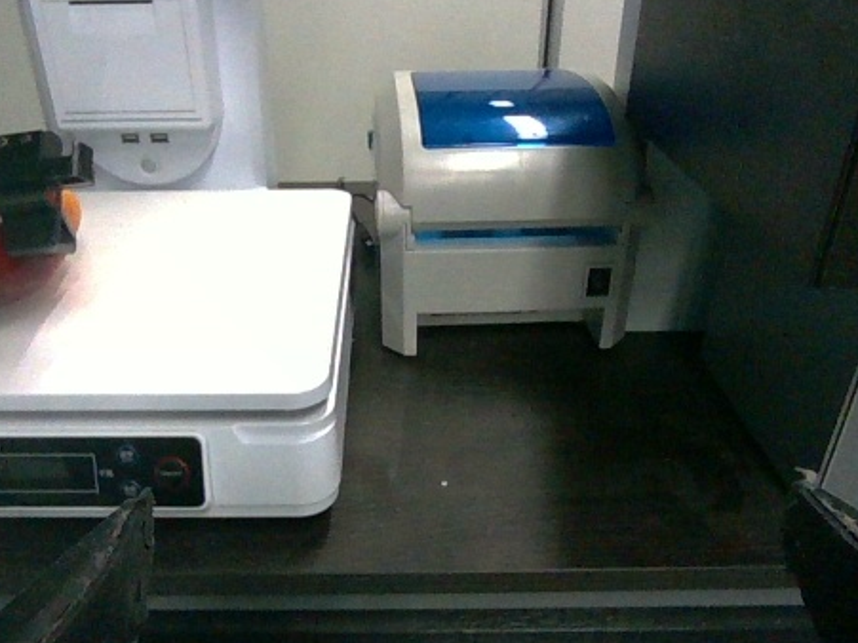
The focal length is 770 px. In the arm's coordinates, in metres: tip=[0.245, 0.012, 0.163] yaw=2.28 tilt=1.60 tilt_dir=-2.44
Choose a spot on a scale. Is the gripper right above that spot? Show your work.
Scale: at (196, 428)
Spot straight below the gripper: below the picture
Offset right in the picture ≈ -0.099 m
Offset up in the picture ≈ 0.214 m
Picture right, in the arm's axes = (cos(yaw), sin(yaw)) = (cos(2.28), sin(2.28)) = (-0.651, 0.759)
Picture up, in the arm's axes = (-sin(yaw), cos(yaw)) = (-0.759, -0.651)
Move = offset right × picture right + offset up × picture up = -0.099 × (-0.651, 0.759) + 0.214 × (-0.759, -0.651) = (-0.098, -0.214) m
New position = tip + move = (0.245, 0.012) + (-0.098, -0.214) = (0.147, -0.202) m
Distance to move = √((-0.098)² + (-0.214)²) = 0.235 m
Lined up (within 0.02 m)? 0.235 ≥ 0.02, so no
